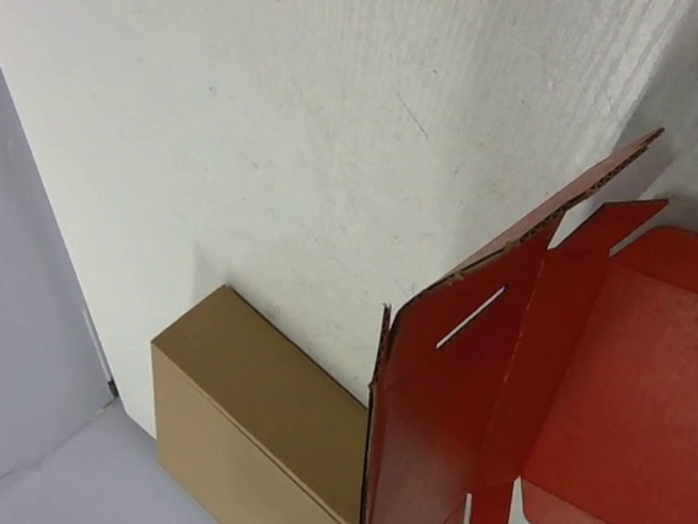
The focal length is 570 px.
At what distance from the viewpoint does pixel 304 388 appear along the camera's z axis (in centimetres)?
31.8

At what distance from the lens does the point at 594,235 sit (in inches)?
6.11

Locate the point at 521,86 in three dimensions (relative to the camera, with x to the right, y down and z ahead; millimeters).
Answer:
(48, -49, 161)

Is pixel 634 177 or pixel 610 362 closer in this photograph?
pixel 634 177

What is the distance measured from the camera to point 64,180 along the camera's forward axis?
0.438m

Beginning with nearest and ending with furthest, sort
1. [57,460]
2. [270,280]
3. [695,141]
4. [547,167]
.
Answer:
[695,141], [547,167], [270,280], [57,460]

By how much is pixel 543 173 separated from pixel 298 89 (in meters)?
0.099

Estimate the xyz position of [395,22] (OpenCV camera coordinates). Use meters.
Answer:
(0.014, -0.072, 0.175)

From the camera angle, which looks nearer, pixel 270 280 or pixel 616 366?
pixel 616 366

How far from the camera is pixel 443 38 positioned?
16.8cm

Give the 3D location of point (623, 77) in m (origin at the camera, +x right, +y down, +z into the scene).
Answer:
(0.068, -0.046, 0.143)

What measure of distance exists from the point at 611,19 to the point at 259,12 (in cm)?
12.3

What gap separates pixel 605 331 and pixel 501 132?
68mm

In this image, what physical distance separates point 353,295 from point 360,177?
7.0 centimetres

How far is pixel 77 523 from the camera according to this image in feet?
2.314

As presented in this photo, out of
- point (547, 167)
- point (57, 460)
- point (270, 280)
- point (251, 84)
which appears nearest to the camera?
point (547, 167)

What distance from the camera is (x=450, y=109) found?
0.593 ft

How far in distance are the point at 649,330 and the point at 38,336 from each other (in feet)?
1.914

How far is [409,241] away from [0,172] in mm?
378

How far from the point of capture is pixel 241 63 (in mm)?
232

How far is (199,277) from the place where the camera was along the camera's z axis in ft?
1.272

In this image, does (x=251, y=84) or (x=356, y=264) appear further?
(x=356, y=264)

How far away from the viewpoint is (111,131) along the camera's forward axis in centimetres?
34.9
